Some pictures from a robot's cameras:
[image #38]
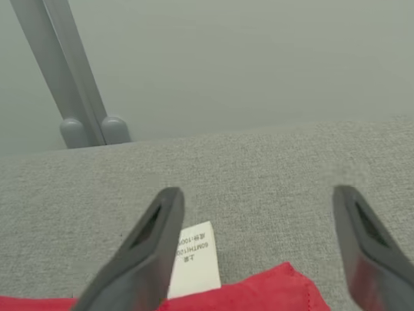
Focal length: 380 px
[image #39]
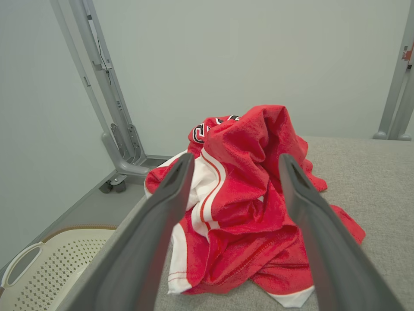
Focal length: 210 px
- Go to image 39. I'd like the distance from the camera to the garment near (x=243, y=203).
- 0.23 m
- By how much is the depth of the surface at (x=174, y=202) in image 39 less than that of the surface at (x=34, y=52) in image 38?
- 0.52 m
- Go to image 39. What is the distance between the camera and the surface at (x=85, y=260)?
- 0.68 m
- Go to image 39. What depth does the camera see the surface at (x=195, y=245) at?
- 0.22 m
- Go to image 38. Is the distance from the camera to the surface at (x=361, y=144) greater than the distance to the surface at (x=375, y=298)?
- yes
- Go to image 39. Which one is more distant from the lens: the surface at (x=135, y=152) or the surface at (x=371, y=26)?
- the surface at (x=135, y=152)
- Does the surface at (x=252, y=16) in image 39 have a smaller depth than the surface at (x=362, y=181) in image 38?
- no
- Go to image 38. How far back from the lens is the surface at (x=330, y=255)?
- 0.20 m
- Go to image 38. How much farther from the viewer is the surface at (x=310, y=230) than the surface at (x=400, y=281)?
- 0.15 m
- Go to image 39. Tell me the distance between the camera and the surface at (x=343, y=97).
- 0.62 m
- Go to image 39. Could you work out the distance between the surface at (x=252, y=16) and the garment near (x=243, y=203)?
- 0.60 m
